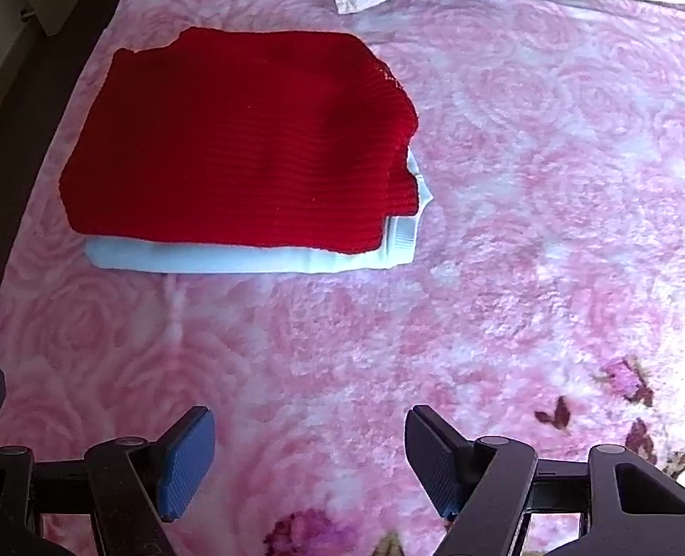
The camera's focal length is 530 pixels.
The depth of the point at <676, 113> is five hundred six millimetres.
From where the picture was taken, the point at <563, 238> is about four hundred forty-one millimetres away.
As the crow flies, the point at <563, 238> to the point at <261, 364> is two hundred eighty-one millimetres.
The vector from the point at <676, 113> to the point at <120, 200> has a length of five hundred ninety millimetres.
The point at <278, 493> has a depth from the camera of three hundred forty-five millimetres.
The direct distance between the point at <181, 89> and the point at <278, 493> works out to three hundred twenty millimetres.
